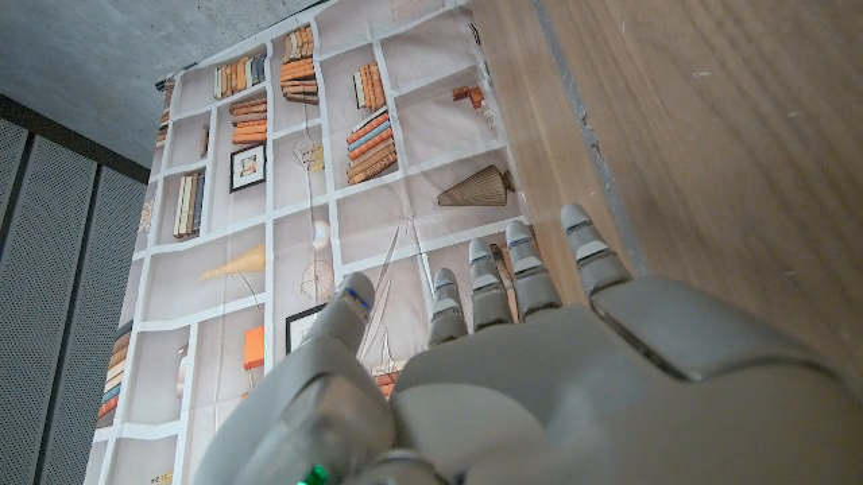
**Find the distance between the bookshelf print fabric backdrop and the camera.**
25.8 inches

